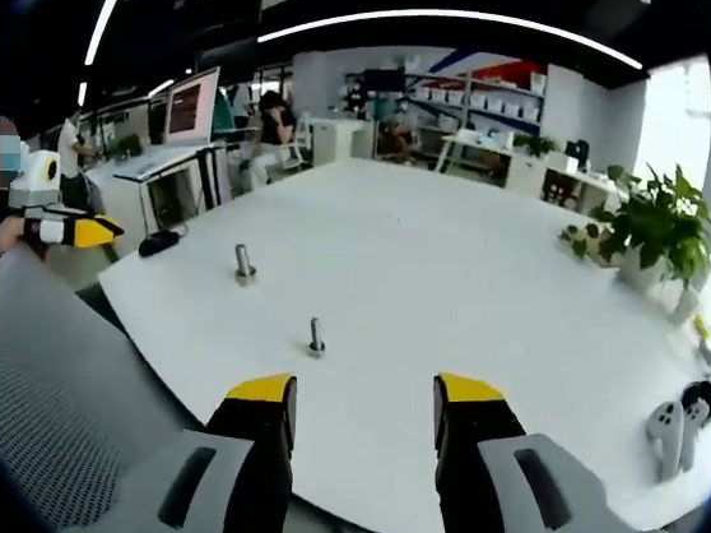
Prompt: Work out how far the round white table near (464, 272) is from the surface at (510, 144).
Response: About 3.042 m.

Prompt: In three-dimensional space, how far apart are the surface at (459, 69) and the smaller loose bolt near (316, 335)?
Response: About 5.822 m.

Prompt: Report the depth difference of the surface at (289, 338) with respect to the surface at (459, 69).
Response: About -3.652 m.

